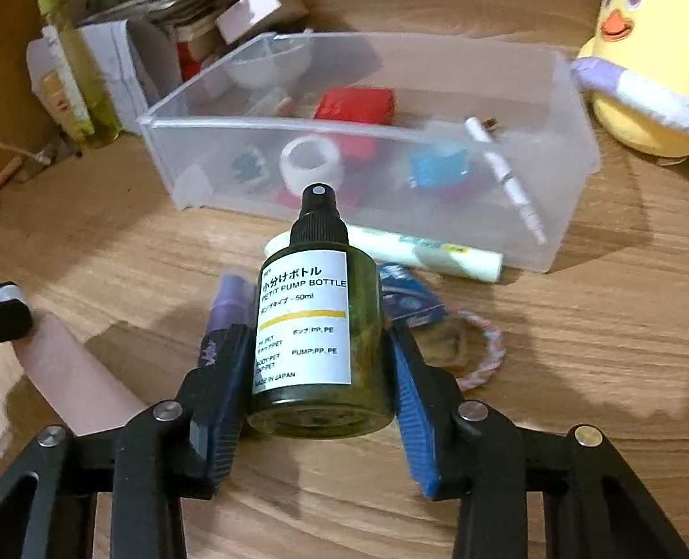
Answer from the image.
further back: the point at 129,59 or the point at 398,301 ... point at 129,59
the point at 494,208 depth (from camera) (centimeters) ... 17.6
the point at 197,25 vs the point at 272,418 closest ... point at 272,418
